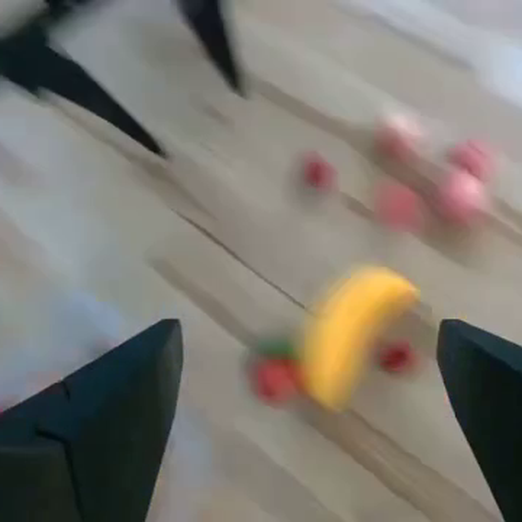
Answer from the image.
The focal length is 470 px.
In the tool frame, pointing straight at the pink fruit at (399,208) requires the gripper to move down.
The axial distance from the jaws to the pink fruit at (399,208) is 0.217 meters.
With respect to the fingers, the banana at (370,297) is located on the right.
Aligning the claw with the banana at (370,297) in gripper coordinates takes 0.045 meters right and 0.070 meters down.
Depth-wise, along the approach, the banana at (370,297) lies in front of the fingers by 0.172 meters.
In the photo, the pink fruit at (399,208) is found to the right of the gripper.
